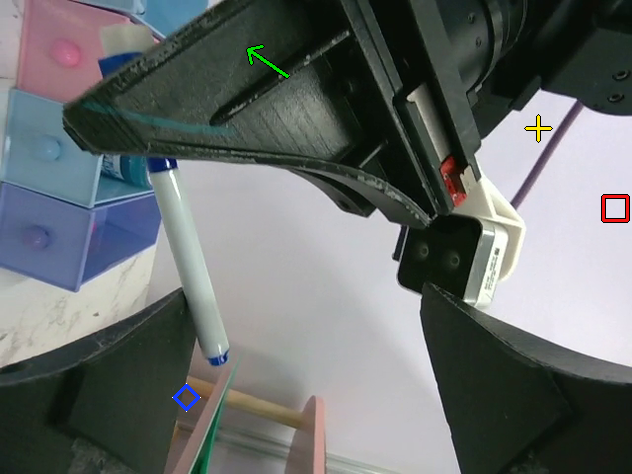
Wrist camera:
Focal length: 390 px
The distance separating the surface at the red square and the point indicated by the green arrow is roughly seventy-four centimetres.
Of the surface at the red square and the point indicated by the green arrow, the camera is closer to the point indicated by the green arrow.
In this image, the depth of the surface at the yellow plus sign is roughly sixty centimetres.
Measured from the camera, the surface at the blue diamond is seventy-one centimetres away.
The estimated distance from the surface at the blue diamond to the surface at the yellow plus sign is seventy-six centimetres.
